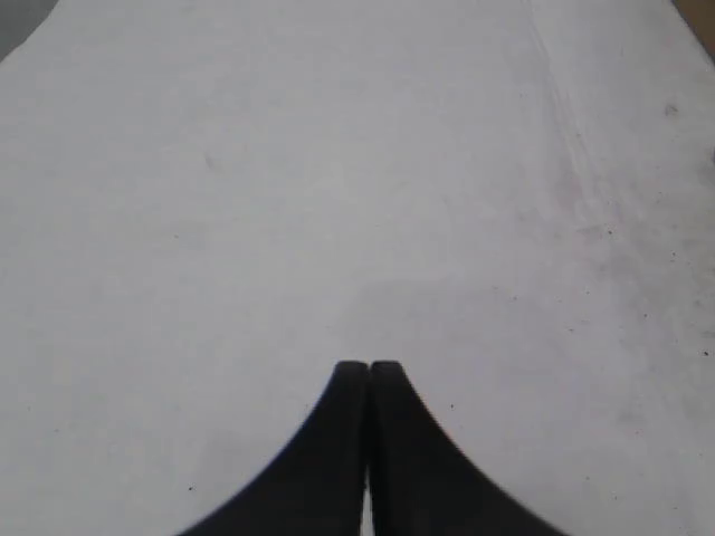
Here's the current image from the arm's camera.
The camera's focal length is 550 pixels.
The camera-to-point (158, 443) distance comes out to 21.5 cm.
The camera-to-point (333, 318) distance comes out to 24.9 cm.
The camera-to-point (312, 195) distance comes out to 30.6 cm.
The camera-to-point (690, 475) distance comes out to 19.5 cm.
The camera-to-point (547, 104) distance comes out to 35.3 cm.
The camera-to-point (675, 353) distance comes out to 22.7 cm.
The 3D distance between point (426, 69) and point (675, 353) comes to 24.8 cm.
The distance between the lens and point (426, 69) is 39.0 cm.
